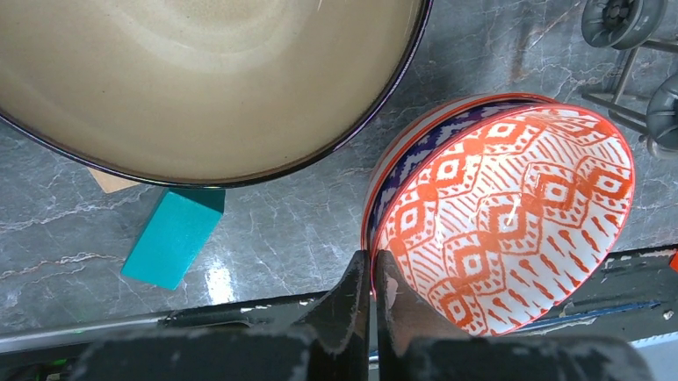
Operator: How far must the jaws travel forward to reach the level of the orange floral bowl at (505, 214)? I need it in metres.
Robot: 0.039 m
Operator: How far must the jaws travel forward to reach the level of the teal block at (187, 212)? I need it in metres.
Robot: 0.025 m
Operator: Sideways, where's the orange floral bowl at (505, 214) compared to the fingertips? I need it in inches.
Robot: right: 2.6 in
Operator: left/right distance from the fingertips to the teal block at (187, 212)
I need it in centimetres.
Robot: left: 8.2 cm
